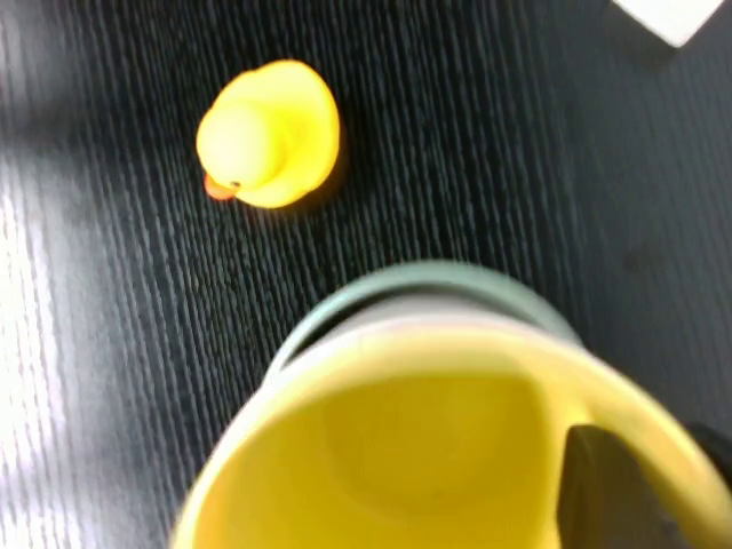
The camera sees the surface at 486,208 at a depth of 260 millimeters.
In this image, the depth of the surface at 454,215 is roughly 260 millimeters.
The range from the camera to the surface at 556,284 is 257 millimeters.
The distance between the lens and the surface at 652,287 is 261 millimeters.
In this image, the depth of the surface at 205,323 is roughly 267 millimeters.
